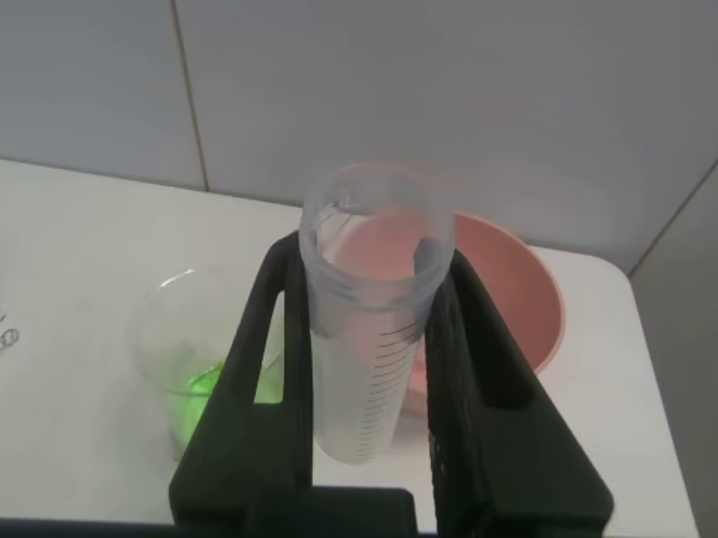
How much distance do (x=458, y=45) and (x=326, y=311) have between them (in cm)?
28.1

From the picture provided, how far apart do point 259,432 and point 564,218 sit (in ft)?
1.313

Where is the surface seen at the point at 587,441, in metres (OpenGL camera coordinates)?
(0.149, -0.114, -0.328)

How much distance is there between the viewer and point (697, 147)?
0.358 m

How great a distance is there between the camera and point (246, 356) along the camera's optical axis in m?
0.089

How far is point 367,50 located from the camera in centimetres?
34.1

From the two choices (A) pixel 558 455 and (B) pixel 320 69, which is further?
(B) pixel 320 69

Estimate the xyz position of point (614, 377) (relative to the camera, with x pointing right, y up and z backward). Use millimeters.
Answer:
(184, -79, -364)

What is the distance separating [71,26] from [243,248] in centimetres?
21.6

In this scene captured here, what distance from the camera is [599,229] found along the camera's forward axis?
1.392ft

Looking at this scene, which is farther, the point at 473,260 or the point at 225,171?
the point at 225,171

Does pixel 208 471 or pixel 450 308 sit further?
pixel 450 308

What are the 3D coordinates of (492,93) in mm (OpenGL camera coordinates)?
(94, 124, -351)

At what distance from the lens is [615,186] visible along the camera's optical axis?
0.391 meters

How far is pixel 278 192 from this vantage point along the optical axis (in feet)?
1.470

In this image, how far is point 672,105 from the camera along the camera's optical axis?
1.113 ft

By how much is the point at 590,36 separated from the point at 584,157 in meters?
0.092

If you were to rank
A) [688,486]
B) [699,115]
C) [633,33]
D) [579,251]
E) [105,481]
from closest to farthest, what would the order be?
[105,481], [633,33], [699,115], [579,251], [688,486]

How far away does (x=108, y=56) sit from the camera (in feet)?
1.220

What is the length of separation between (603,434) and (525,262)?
12.5 cm

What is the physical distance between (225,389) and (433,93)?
322 millimetres

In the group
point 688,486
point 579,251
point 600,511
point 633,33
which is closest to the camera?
point 600,511

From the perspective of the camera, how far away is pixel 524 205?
0.419 metres
